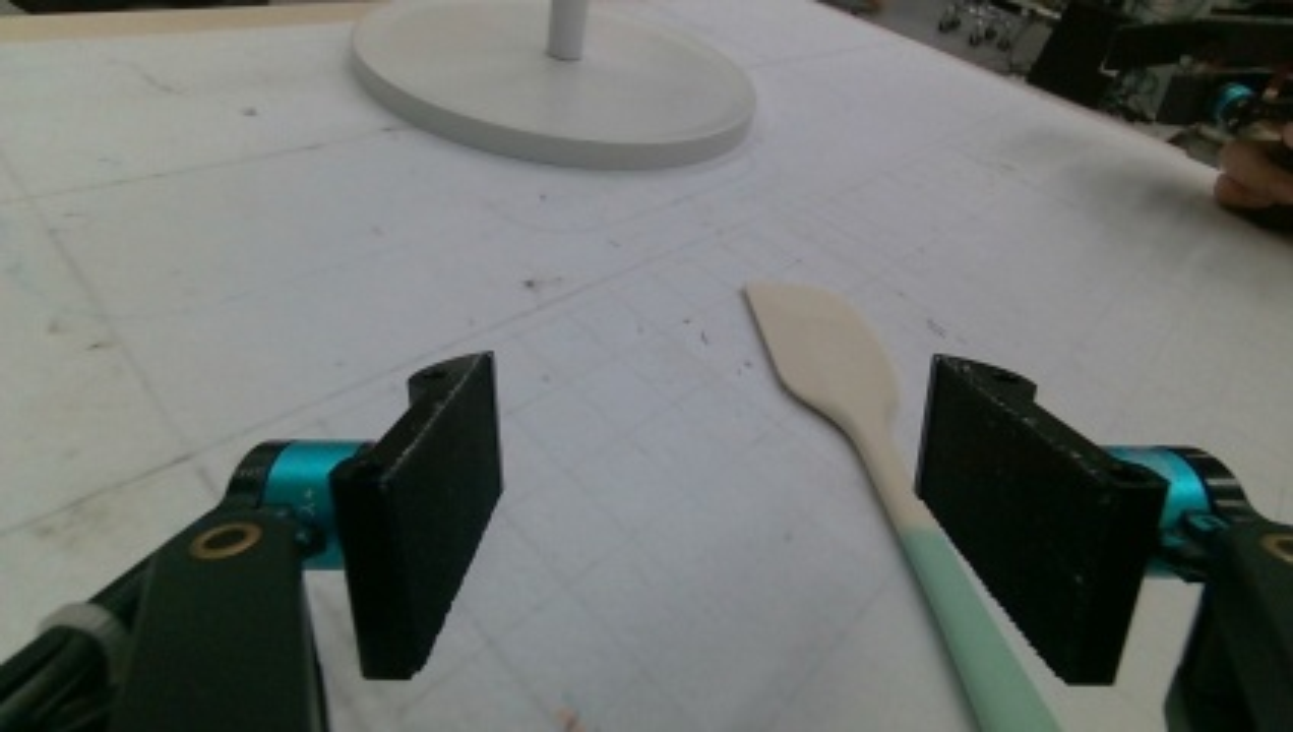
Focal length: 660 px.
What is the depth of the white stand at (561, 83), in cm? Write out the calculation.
Physical size ≈ 20.3 cm
Endpoints: (364, 83), (748, 83)
Size in pixels = 748 − 364 = 384 px
Distance from the camera = focal length × physical size ÷ size in pixels = 660 × 20.3 ÷ 384 = 34.9 cm
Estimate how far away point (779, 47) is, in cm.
48.9
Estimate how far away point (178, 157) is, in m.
0.240
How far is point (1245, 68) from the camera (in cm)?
38.5
